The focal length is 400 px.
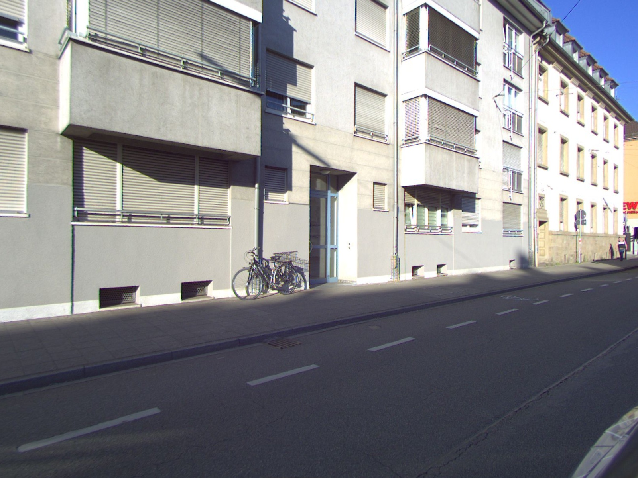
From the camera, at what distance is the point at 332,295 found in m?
9.15

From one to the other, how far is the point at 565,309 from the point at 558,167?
1751 cm

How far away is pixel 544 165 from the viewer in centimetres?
2185

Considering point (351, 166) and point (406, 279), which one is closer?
point (351, 166)

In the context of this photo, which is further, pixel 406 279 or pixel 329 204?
pixel 406 279

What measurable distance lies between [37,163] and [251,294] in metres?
4.68

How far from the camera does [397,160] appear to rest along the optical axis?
12.8 m

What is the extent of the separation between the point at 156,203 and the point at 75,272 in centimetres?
190

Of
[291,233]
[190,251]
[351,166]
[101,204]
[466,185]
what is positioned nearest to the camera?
[101,204]

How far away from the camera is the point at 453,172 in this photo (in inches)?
532

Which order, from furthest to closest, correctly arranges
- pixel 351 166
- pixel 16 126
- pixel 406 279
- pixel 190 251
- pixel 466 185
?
1. pixel 466 185
2. pixel 406 279
3. pixel 351 166
4. pixel 190 251
5. pixel 16 126

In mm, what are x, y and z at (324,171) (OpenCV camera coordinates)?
(143, -1844, 11148)

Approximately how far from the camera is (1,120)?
19.5 feet

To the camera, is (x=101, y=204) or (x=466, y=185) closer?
(x=101, y=204)

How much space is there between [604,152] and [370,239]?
2690 cm

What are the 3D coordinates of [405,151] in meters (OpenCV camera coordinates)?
(2.76, -2.70, 12.92)

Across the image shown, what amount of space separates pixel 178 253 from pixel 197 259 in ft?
1.48

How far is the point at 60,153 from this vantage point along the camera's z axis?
255 inches

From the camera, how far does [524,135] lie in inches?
772

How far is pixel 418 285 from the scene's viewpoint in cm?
1148

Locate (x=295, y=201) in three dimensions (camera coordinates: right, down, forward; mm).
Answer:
(-597, -906, 9965)

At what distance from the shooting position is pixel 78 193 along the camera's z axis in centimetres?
675

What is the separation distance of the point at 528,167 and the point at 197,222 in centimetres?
1752
